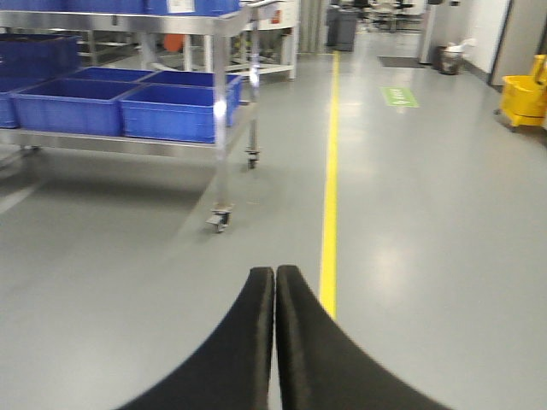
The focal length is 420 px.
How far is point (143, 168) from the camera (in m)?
2.521
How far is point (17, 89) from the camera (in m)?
2.098
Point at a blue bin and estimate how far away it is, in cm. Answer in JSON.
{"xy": [61, 106], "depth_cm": 186.3}
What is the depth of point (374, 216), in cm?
208.7
